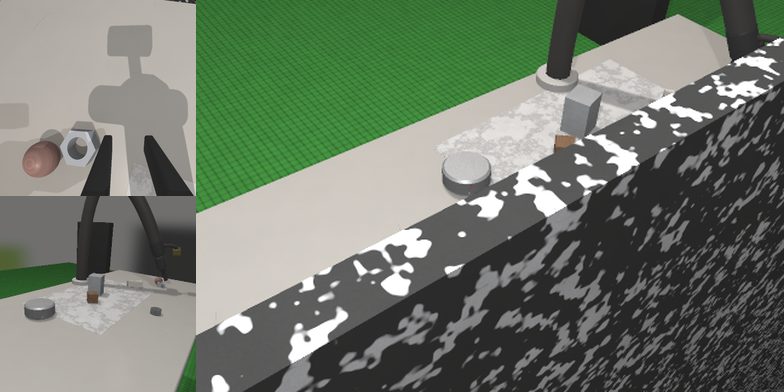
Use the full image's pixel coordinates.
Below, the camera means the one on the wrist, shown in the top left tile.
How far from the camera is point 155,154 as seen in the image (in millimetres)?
80

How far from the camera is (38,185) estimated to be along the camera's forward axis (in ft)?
0.627

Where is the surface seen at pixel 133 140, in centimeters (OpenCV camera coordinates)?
(4.4, 5.2, 15.8)

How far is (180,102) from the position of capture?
0.146 m

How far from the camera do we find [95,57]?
0.190 meters

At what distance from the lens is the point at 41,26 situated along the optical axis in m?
0.228

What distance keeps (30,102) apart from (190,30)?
0.242 meters

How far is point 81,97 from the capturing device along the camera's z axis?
18.8cm

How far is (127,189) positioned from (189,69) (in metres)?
0.162

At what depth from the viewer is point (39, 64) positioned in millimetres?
219

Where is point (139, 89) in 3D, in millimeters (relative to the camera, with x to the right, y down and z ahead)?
(54, -11, 164)

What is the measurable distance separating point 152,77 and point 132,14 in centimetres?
9.5

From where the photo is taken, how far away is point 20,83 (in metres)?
0.225

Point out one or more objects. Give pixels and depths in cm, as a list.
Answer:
- ball (41, 159): 15.3 cm
- nut (72, 150): 17.1 cm

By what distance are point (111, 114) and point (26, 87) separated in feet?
0.450
